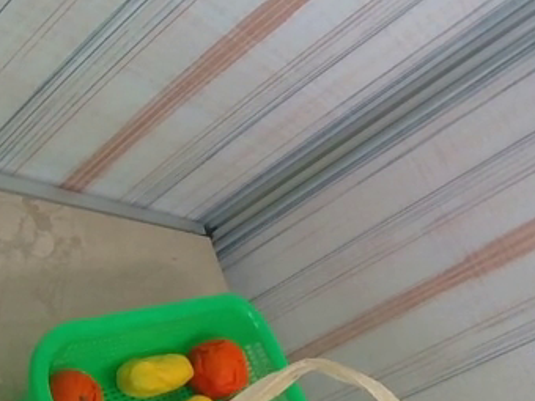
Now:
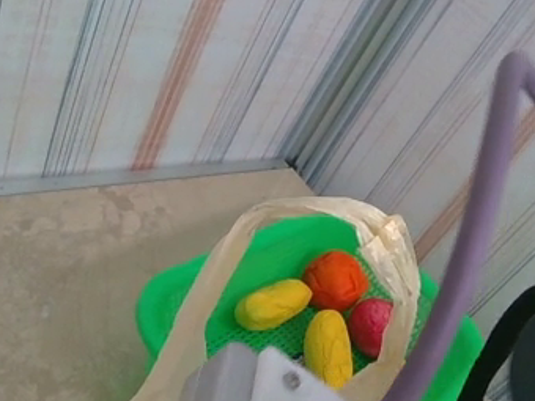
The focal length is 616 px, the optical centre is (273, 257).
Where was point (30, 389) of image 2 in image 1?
out of view
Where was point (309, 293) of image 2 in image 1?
[191, 373]
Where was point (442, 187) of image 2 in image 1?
[338, 310]
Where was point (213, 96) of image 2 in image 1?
[166, 150]
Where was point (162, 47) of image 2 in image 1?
[142, 94]
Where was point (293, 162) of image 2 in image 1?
[211, 231]
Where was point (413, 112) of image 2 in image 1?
[336, 233]
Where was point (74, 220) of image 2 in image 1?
out of view
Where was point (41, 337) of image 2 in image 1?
out of view
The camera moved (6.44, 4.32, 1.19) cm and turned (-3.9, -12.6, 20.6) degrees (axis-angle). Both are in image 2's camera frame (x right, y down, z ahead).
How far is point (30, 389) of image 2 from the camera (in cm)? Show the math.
Same point in image 1: out of view, so can't triangulate
Depth ≈ 51.8 cm
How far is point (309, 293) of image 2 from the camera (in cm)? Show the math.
Same point in image 1: (191, 373)
Lens distortion: small
Without the rotation = (191, 373) rotated by (3.9, 12.6, -20.6) degrees = (363, 328)
Shift in x = 363 − 309 = 54 px
Pixels from centre = 363 − 273 = 90 px
Depth = (focal length × move right − pixels from centre × move ahead) / shift = (616 × 6.44 − 90 × 1.19) / 54 = (3967.04 − 107.1) / 54 = 3859.94 / 54 = 71.5 cm
